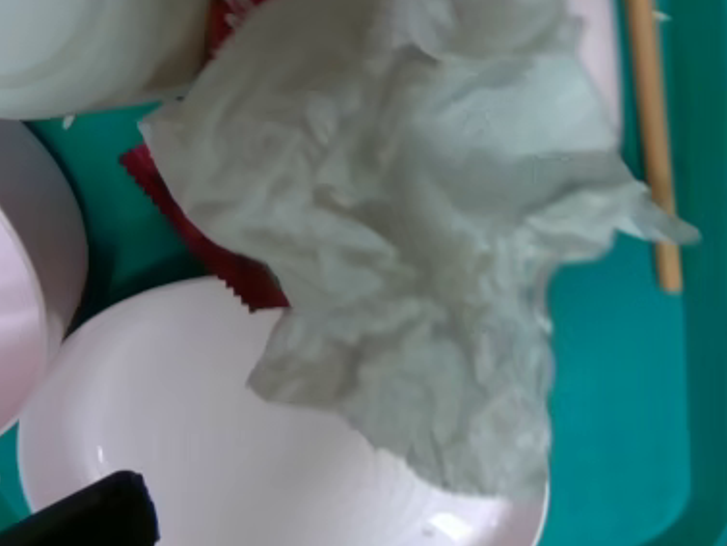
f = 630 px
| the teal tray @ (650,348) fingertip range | 14.8cm. |
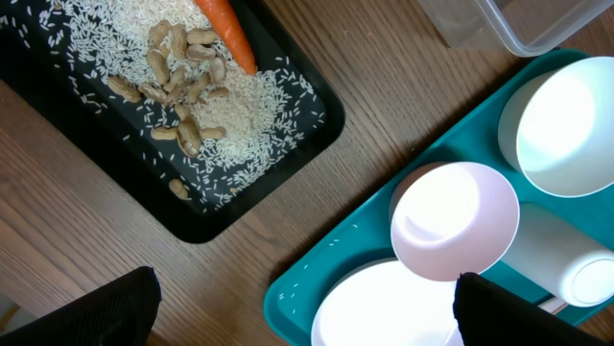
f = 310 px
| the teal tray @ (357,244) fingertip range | 24.9cm. |
